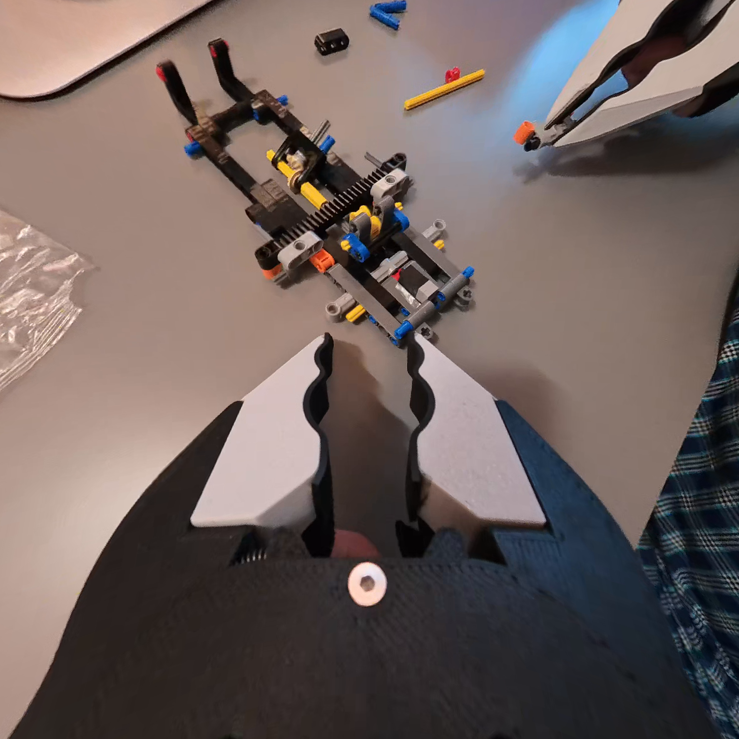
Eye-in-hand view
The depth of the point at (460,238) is 0.186 metres.
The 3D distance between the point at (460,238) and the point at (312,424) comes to 0.154 metres.
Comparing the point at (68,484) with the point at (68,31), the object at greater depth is the point at (68,31).
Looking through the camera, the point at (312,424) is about 0.087 metres away.
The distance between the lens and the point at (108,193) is 0.167 metres.
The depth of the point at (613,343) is 0.179 metres.
